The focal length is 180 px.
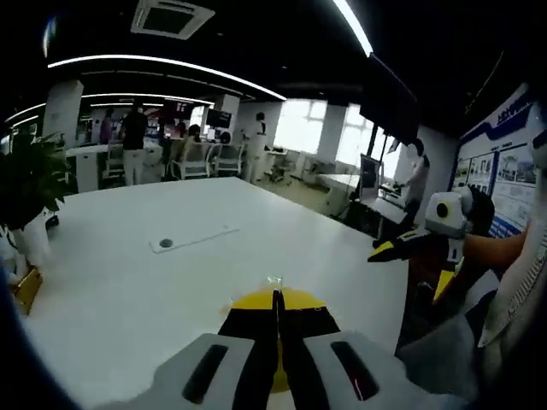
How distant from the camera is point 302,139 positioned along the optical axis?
5271 mm

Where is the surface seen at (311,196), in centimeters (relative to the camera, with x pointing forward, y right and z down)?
(415.2, 80.0, -18.2)

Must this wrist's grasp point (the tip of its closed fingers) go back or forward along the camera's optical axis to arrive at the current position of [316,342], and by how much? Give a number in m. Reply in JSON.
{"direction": "back", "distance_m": 0.074}

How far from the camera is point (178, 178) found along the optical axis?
2421mm

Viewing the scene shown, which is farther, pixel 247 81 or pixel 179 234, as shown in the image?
pixel 247 81

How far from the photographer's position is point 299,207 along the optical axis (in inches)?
36.28

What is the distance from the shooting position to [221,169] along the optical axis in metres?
3.157

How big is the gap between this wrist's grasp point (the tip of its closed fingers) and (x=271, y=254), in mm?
391

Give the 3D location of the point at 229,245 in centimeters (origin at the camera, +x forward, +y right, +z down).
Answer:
(49.9, -13.6, 11.7)

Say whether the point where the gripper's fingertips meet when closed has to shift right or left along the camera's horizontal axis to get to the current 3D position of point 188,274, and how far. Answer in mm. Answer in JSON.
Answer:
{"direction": "left", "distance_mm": 198}

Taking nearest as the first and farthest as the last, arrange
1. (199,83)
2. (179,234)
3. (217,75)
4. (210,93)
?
(179,234), (217,75), (199,83), (210,93)

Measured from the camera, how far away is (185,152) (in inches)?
89.29

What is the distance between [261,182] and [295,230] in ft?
12.819

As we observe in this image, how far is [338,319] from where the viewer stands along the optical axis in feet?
1.020

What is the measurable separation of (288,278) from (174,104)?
342.3 cm

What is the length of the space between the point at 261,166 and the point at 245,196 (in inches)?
144.99

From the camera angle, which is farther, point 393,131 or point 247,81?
point 247,81

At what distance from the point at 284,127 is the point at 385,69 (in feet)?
17.479

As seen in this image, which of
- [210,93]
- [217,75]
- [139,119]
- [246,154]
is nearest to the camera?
[139,119]

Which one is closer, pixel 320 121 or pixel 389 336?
pixel 389 336

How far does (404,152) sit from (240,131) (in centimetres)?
569.0

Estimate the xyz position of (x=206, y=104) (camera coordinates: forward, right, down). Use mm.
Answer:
(5806, -2700, -3831)

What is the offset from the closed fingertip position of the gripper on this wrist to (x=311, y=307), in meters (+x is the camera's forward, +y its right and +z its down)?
(-0.046, 0.020, 0.001)

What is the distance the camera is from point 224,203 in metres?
0.781

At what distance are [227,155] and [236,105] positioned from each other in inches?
162.32

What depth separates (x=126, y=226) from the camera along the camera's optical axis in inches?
16.93

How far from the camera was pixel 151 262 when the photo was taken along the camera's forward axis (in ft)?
1.127
